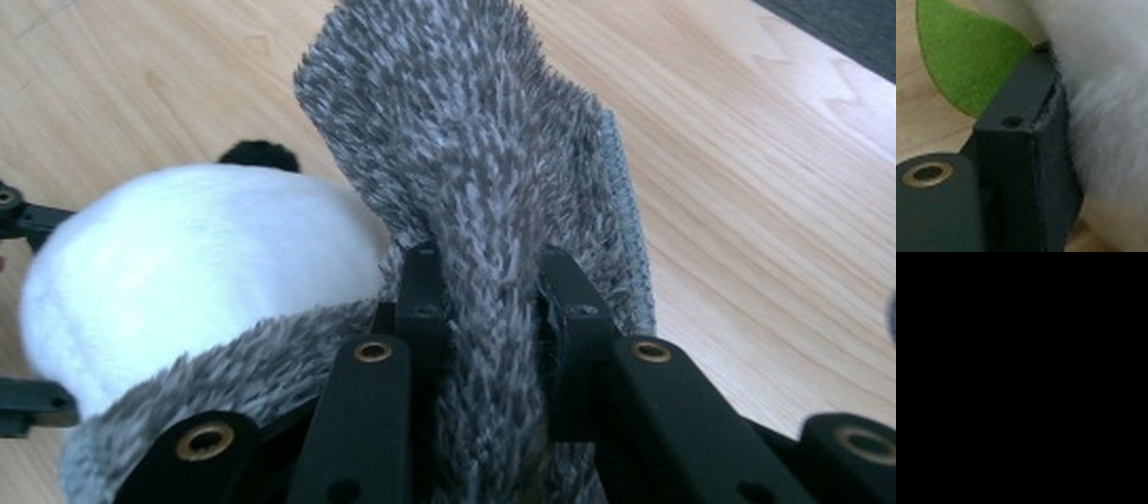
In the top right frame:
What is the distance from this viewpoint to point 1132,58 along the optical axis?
0.093m

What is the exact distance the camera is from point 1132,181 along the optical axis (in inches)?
3.88

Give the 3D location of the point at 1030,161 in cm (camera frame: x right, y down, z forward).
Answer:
(0.2, 0.5, 7.5)

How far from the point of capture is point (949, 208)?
0.068 m

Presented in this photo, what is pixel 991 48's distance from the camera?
0.135 m

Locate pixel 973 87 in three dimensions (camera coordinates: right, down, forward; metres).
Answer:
(-0.011, -0.010, 0.145)

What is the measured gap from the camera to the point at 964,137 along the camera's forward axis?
0.161 metres

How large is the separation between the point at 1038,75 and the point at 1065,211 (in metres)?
0.022

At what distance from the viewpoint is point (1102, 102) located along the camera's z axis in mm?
91

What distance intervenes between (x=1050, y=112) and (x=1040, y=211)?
0.047ft

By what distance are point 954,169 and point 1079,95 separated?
1.01 inches

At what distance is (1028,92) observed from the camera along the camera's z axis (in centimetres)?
8.4

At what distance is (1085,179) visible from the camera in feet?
0.315

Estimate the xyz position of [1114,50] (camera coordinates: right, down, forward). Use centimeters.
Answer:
(1.6, -1.3, 9.5)

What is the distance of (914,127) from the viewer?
0.530 feet
